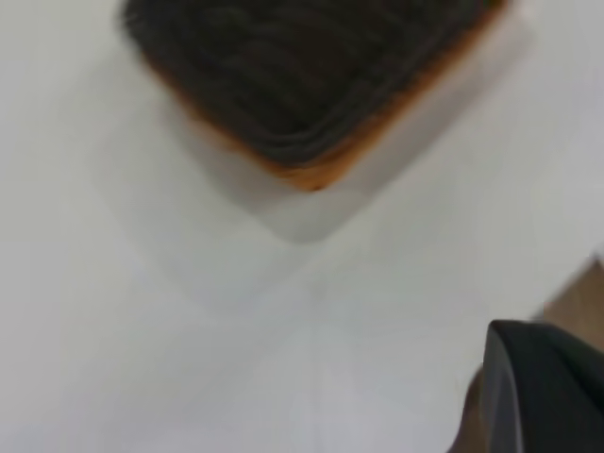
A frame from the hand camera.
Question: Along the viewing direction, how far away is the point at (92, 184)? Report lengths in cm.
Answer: Roughly 53.1 cm

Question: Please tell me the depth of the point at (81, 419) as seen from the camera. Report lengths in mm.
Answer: Roughly 451 mm

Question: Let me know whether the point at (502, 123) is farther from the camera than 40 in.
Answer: Nope

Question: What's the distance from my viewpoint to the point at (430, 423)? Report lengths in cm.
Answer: Roughly 43.0 cm

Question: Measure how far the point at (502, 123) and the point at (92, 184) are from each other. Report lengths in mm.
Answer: Roughly 371 mm

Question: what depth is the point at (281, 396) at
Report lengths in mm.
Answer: Roughly 446 mm

